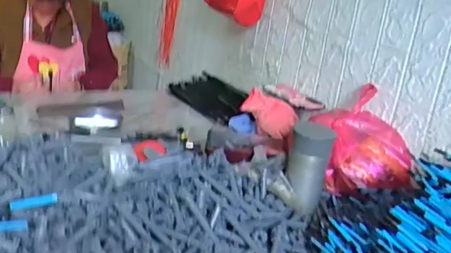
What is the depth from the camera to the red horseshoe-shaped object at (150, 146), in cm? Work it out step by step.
Edges: (134, 154), (163, 144)
Physical span across the line of sight ≈ 6.1 cm
Apparent span = √((163 - 134)² + (154 - 144)²) = 31 px
Focal length ≈ 440 px
Depth = focal length × physical span / apparent span = 440 × 6.1 / 31 = 86.6 cm
